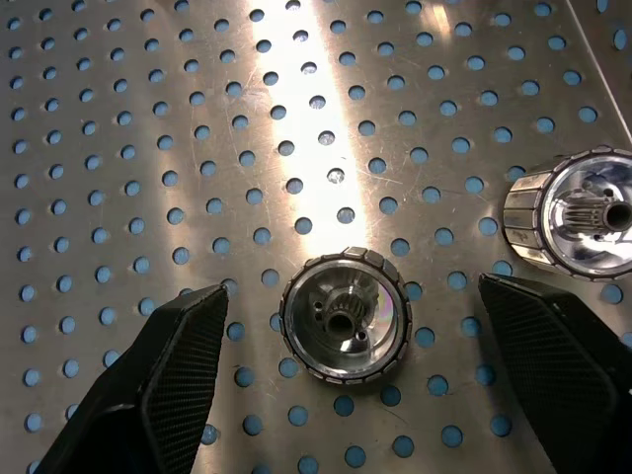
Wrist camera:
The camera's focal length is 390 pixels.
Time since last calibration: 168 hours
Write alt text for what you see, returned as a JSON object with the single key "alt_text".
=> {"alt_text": "Two round, shiny metal parts with splined centres on a perforated metal surface, with black gripper fingers in the foreground."}
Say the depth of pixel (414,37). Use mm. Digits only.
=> 144
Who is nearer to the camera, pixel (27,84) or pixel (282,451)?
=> pixel (282,451)
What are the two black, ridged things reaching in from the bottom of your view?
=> They are the fingers of your gripper.
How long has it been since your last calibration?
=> 168 hours
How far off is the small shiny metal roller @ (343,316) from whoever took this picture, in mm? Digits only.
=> 110
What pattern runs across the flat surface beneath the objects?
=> It has regular rows of small round holes.
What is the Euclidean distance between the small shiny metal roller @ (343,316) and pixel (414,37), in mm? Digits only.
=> 108
